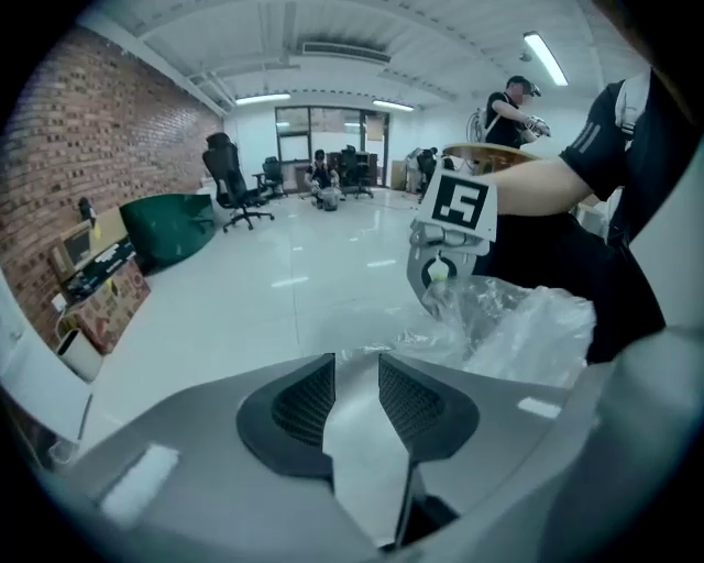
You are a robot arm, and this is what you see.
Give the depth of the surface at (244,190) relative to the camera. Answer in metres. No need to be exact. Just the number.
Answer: 1.6
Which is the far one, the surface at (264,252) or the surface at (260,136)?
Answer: surface at (260,136)
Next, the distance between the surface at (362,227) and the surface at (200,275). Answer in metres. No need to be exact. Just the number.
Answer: 1.5
